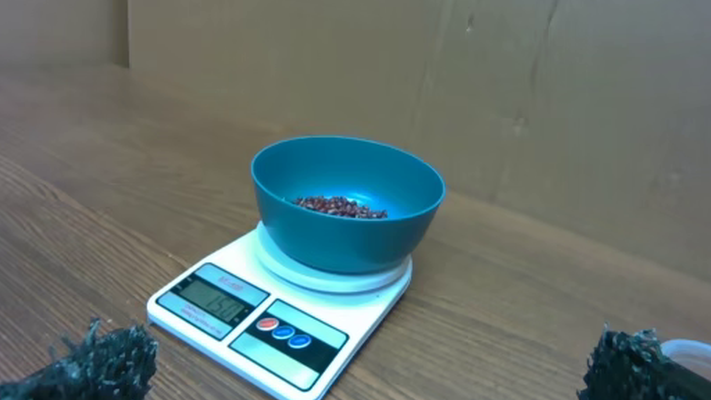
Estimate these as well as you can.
the spot at pixel <581, 285> depth value:
0.471 meters
estimated depth of the spot at pixel <645, 128>:
0.508 meters
d(the spot at pixel <75, 272>, the spot at pixel <52, 159>):
0.250 meters
the spot at pixel <275, 385> observed depth:
0.293 meters
Euclidean the spot at pixel <275, 385>–the spot at pixel <645, 128>:
0.490 meters
depth at the spot at pixel <75, 272>:
0.382 meters
